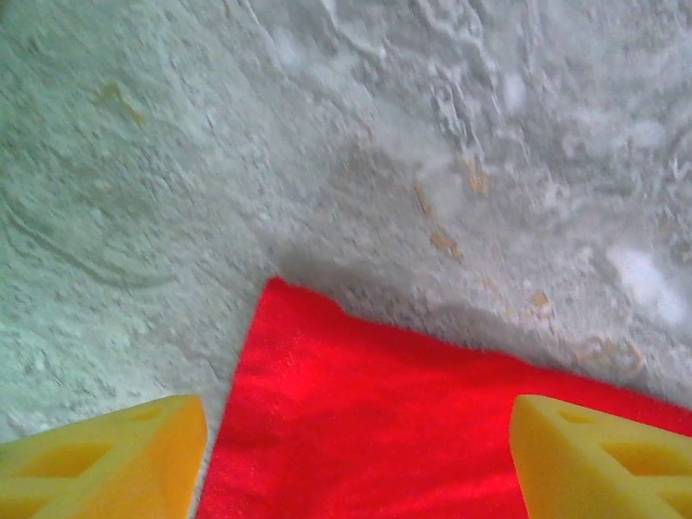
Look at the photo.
Projected onto the approach axis, the distance from the fingertips to the red cloth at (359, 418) comes to twenty-six millimetres.
